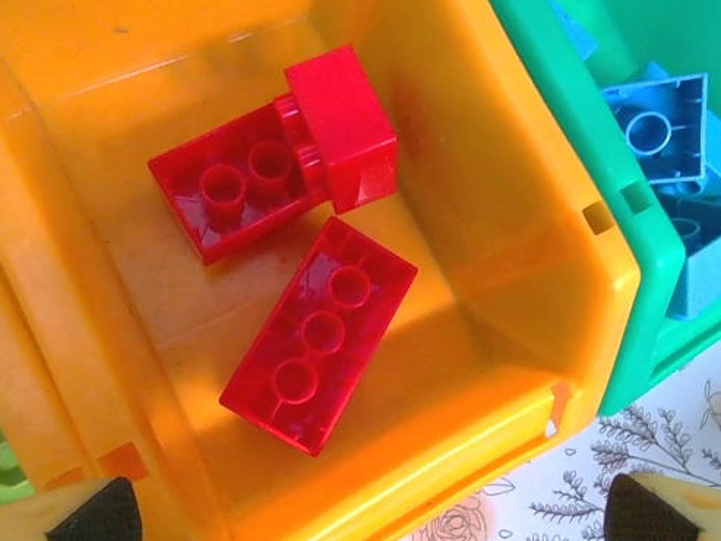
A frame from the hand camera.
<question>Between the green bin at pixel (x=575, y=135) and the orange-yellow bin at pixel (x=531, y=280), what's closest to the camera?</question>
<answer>The green bin</answer>
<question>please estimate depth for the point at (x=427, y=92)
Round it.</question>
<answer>6 inches</answer>
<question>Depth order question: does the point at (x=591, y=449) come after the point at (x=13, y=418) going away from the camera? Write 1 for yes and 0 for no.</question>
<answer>1</answer>
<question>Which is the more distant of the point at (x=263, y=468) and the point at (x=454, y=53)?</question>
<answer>The point at (x=263, y=468)</answer>
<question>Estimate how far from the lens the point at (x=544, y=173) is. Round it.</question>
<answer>5 inches</answer>
